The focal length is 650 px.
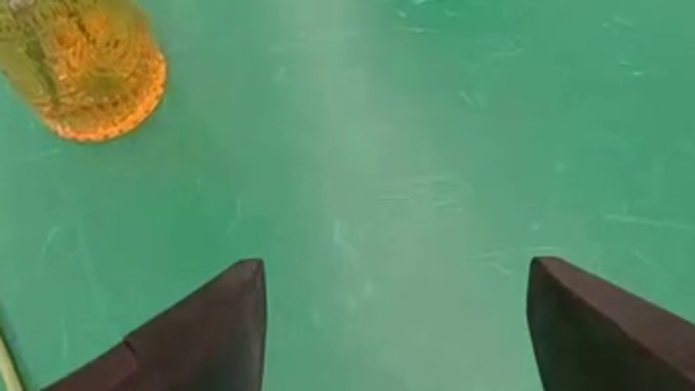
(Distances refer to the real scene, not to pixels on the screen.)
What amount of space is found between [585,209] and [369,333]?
102mm

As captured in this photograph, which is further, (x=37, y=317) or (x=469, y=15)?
(x=469, y=15)

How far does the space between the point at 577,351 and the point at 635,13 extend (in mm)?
267

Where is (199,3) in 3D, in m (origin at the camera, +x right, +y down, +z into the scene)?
(-0.075, -0.098, 0.326)

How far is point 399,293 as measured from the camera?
25.6cm

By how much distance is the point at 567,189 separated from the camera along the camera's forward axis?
0.272 metres

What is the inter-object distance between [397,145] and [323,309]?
7.9cm

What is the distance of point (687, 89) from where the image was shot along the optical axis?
290mm

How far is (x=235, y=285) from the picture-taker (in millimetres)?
92

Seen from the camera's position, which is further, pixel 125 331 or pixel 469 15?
pixel 469 15

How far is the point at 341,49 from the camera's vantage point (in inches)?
12.14

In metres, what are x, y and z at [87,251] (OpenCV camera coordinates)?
(-0.110, 0.024, 0.270)

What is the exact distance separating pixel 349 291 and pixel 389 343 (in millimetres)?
26

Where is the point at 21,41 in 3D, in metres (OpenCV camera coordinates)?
(-0.121, -0.057, 0.235)

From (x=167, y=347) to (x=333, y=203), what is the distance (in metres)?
0.202

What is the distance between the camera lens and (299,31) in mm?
315

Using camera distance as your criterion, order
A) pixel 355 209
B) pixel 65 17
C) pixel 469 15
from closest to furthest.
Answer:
1. pixel 65 17
2. pixel 355 209
3. pixel 469 15

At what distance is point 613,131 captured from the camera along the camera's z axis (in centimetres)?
28.2

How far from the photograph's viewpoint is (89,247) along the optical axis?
0.271 m

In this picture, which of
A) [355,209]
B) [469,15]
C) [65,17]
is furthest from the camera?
[469,15]

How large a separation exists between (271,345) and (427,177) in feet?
0.311

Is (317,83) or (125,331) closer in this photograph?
(125,331)

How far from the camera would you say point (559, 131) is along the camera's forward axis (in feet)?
0.931
